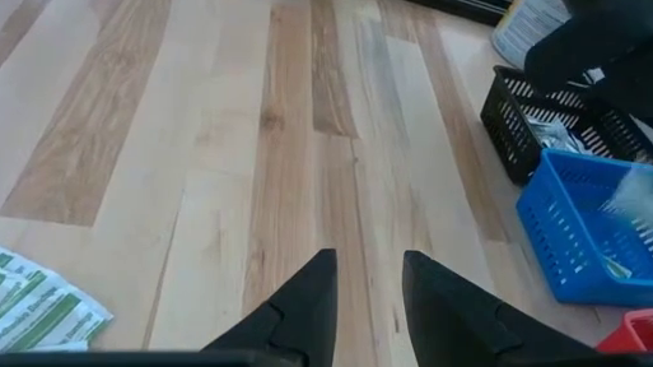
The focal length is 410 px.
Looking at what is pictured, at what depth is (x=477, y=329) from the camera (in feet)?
0.210

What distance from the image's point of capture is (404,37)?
493 mm

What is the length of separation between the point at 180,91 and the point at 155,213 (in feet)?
0.382

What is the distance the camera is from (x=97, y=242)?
22.7 cm

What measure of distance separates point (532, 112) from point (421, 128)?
13.7cm

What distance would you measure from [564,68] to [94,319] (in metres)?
0.275

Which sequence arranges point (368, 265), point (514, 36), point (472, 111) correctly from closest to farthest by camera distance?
1. point (368, 265)
2. point (472, 111)
3. point (514, 36)

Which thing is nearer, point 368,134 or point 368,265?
point 368,265

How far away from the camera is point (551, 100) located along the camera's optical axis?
43.0cm

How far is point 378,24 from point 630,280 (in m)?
0.370

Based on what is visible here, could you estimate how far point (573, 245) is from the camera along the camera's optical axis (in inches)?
11.04

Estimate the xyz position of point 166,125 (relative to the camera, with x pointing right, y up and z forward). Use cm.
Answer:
(-11.4, 4.1, 29.6)

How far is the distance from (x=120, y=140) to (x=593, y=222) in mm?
400

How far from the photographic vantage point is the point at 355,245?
279mm

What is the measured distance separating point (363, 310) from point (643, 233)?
0.296 meters

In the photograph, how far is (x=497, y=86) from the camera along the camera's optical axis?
0.396 m

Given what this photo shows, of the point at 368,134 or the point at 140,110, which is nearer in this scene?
the point at 140,110

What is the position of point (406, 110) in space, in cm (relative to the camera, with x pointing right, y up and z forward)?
(7.7, 7.0, 39.9)

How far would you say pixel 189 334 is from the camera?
0.694ft

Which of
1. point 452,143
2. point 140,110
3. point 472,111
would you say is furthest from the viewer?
point 472,111

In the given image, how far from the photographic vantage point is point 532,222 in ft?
1.081

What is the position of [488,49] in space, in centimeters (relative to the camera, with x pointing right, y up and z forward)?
(21.3, 17.6, 54.3)

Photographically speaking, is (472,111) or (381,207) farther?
(472,111)
